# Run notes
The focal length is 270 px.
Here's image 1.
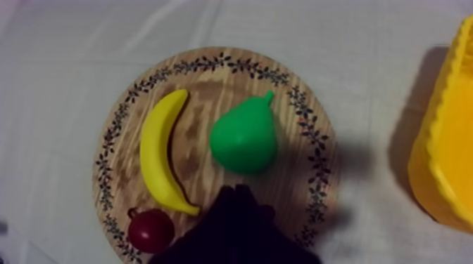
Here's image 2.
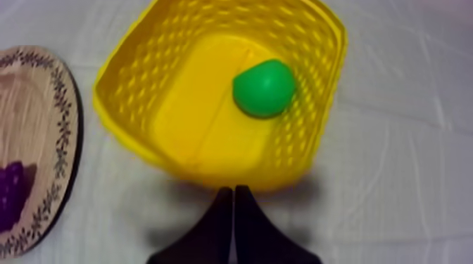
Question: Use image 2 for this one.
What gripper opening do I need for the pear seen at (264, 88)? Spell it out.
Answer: sixty-six millimetres

